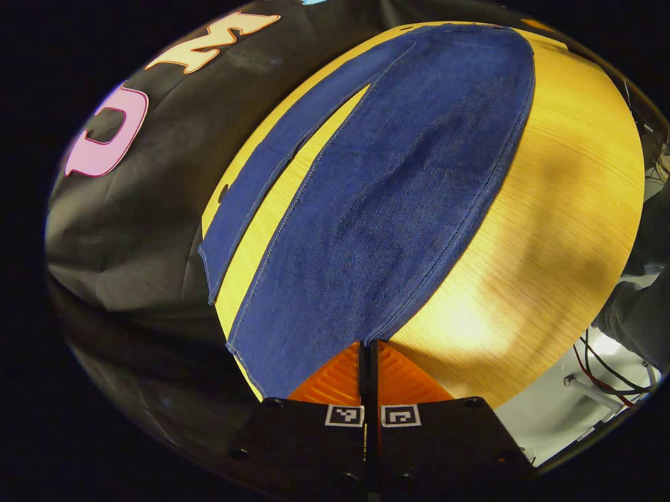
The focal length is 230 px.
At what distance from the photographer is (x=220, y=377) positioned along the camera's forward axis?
0.487m

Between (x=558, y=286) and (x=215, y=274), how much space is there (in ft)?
1.449

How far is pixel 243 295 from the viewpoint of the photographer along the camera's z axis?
0.884 feet

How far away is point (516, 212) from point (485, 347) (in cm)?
8.9

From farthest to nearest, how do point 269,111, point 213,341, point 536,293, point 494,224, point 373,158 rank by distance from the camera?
point 213,341 → point 269,111 → point 373,158 → point 494,224 → point 536,293

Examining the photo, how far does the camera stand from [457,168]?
12.2 cm

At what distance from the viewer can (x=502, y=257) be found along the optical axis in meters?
0.095

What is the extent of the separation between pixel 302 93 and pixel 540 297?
628mm

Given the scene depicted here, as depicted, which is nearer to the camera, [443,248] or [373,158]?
[443,248]

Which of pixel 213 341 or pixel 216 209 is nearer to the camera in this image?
pixel 216 209

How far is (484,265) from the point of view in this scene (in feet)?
0.333

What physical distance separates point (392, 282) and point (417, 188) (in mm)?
74

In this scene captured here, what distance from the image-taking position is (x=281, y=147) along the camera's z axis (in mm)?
328

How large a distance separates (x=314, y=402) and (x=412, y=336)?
7.8cm

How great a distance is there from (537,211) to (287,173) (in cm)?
28.3

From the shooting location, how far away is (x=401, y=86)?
0.592ft

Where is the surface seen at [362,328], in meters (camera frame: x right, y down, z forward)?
(0.017, 0.060, 0.141)

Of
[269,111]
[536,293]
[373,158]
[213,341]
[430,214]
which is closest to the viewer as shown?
[536,293]

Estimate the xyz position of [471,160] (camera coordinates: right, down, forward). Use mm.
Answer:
(87, -70, 116)

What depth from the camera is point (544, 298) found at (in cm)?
7.3

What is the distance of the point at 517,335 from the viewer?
0.078 meters

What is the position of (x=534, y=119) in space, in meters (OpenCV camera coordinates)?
(0.140, -0.116, 0.085)

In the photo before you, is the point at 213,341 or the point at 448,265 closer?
the point at 448,265
